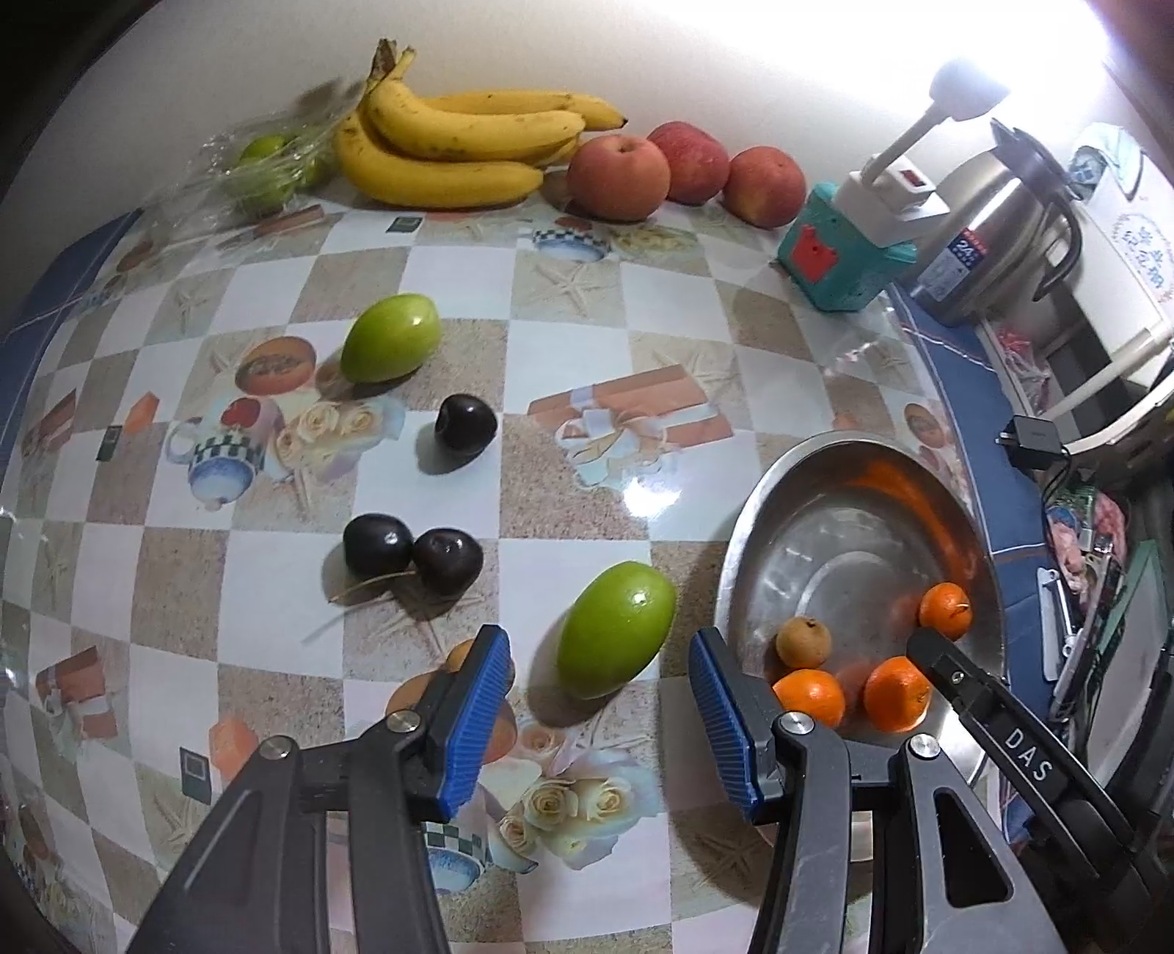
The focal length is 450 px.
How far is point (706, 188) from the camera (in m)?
0.290
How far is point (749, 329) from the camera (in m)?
0.264
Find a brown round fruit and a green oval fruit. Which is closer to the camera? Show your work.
Brown round fruit: at (805, 641), depth: about 18.0 cm
Green oval fruit: at (617, 624), depth: about 15.4 cm
Depths: 15.4 < 18.0
Closer to the camera: green oval fruit
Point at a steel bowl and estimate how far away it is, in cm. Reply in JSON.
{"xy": [845, 531], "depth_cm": 22.9}
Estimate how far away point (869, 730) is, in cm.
19.4
